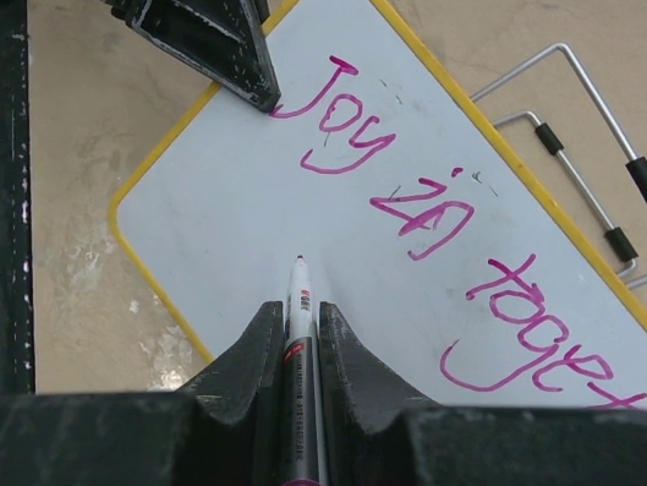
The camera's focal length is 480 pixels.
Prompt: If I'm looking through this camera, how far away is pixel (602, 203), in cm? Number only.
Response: 38.3

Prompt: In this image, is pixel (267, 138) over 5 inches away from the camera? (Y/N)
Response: Y.

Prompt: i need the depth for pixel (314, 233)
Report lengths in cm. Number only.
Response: 25.7

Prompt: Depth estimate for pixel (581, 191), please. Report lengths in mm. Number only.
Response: 386

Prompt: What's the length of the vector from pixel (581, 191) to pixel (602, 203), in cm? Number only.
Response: 1.8

